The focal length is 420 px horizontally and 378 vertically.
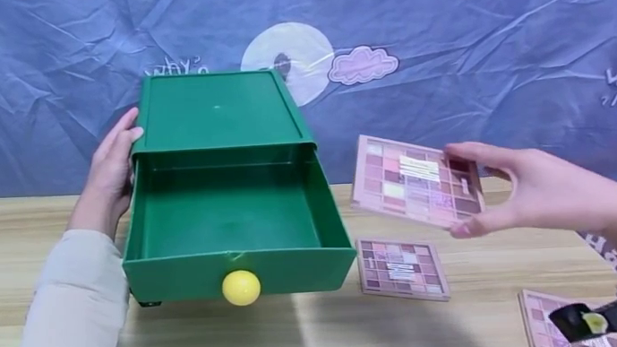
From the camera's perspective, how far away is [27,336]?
25.8 centimetres

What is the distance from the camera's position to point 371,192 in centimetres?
36.4

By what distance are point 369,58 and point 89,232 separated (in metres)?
0.451

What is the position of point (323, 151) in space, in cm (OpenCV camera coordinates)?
(2.2, -3.8, 68.1)

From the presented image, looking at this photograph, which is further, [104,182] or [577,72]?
[577,72]

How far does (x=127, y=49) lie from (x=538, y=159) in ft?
1.509

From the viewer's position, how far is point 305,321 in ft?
1.623

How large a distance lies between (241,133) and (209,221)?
0.110 m

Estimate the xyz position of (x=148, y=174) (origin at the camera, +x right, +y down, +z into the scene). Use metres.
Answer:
(-0.182, 0.000, 0.456)

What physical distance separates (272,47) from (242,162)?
0.626 ft

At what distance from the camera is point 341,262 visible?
34.9 cm

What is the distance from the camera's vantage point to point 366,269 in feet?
1.864

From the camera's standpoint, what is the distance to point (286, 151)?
49.6 centimetres

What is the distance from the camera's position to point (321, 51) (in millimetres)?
595

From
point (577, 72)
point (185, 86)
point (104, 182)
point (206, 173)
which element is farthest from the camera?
point (577, 72)

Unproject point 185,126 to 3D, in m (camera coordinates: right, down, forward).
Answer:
(-0.132, -0.057, 0.444)

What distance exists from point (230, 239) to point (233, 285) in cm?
9.3

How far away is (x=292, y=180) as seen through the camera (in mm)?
479

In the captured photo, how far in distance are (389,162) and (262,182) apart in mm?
141

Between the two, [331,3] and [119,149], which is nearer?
[119,149]

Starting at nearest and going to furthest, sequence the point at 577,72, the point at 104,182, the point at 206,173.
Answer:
the point at 104,182
the point at 206,173
the point at 577,72

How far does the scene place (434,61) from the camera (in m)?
0.639

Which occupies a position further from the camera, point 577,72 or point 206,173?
point 577,72
